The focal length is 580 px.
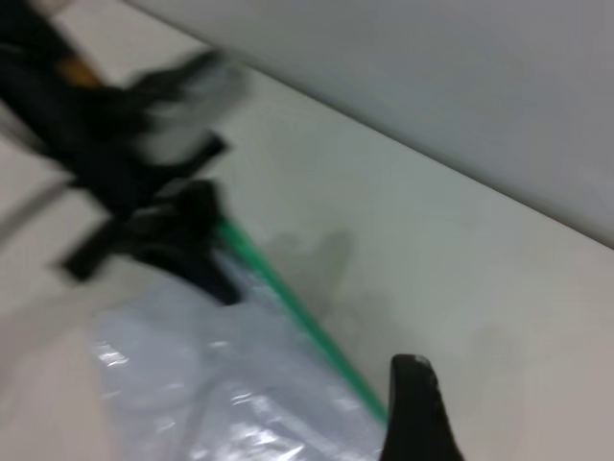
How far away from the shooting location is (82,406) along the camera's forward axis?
1.562 ft

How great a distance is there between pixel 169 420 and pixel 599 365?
0.31 meters

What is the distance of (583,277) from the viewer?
448 mm

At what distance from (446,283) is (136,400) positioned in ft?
0.86

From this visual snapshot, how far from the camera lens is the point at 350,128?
0.58m

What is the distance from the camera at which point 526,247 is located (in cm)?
47.0

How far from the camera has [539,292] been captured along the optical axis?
1.466 feet

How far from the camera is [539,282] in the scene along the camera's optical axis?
1.480 feet

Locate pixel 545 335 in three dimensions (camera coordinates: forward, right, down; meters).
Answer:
(0.427, 0.177, 0.073)

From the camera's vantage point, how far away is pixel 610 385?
0.40 m

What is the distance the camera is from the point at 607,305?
1.415 ft

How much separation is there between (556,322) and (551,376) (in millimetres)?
43

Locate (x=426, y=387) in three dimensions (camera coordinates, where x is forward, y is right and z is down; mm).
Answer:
(108, 23, 28)

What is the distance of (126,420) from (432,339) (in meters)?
0.24

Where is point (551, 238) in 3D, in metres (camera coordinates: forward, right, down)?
(0.471, 0.200, 0.003)

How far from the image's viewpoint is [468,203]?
19.83 inches

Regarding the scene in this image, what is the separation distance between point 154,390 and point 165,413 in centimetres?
2.2

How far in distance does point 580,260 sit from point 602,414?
121 millimetres
